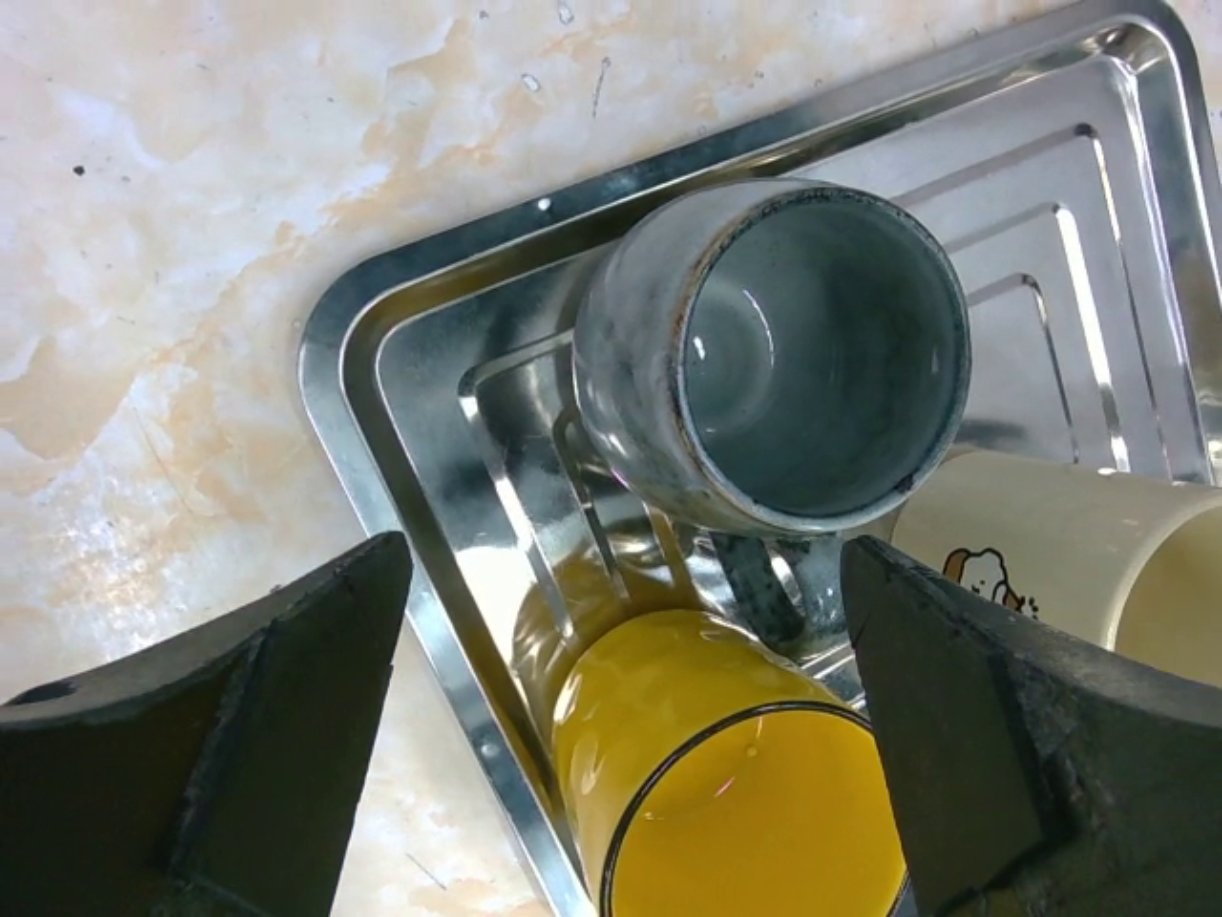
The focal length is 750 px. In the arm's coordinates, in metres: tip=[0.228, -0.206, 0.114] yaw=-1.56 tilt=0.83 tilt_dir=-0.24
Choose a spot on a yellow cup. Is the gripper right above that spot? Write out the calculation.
Yellow cup: at (722, 788)
Where the gripper would land: (550, 498)
Gap right in the image ~ 0.060 m
Gap up in the image ~ -0.107 m
Image right, in the arm's axes = (cos(yaw), sin(yaw)) = (cos(-1.56), sin(-1.56)) = (0.011, -1.000)
Image up, in the arm's axes = (-sin(yaw), cos(yaw)) = (1.000, 0.011)
Move = gap right * image right + gap up * image up = 0.060 * (0.011, -1.000) + (-0.107) * (1.000, 0.011) = (-0.106, -0.061) m
Goal = tip + move = (0.228, -0.206) + (-0.106, -0.061) = (0.122, -0.267) m
Distance to move = sqrt((-0.106)**2 + (-0.061)**2) = 0.122 m
Lined up (within 0.02 m)? 0.122 >= 0.02, so no
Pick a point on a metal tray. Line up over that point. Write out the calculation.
Metal tray: at (1045, 144)
Where the gripper would land: (550, 498)
Gap right in the image ~ 0.189 m
Gap up in the image ~ 0.128 m
Image right, in the arm's axes = (cos(yaw), sin(yaw)) = (cos(-1.56), sin(-1.56)) = (0.011, -1.000)
Image up, in the arm's axes = (-sin(yaw), cos(yaw)) = (1.000, 0.011)
Move = gap right * image right + gap up * image up = 0.189 * (0.011, -1.000) + 0.128 * (1.000, 0.011) = (0.130, -0.188) m
Goal = tip + move = (0.228, -0.206) + (0.130, -0.188) = (0.358, -0.394) m
Distance to move = sqrt(0.130**2 + (-0.188)**2) = 0.229 m
Lined up already (within 0.02 m)? 0.229 >= 0.02, so no
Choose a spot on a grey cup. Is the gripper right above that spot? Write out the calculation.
Grey cup: at (774, 352)
Where the gripper would land: (550, 498)
Gap right in the image ~ 0.073 m
Gap up in the image ~ 0.047 m
Image right, in the arm's axes = (cos(yaw), sin(yaw)) = (cos(-1.56), sin(-1.56)) = (0.011, -1.000)
Image up, in the arm's axes = (-sin(yaw), cos(yaw)) = (1.000, 0.011)
Move = gap right * image right + gap up * image up = 0.073 * (0.011, -1.000) + 0.047 * (1.000, 0.011) = (0.048, -0.072) m
Goal = tip + move = (0.228, -0.206) + (0.048, -0.072) = (0.276, -0.278) m
Distance to move = sqrt(0.048**2 + (-0.072)**2) = 0.087 m
Lined up (within 0.02 m)? 0.087 >= 0.02, so no
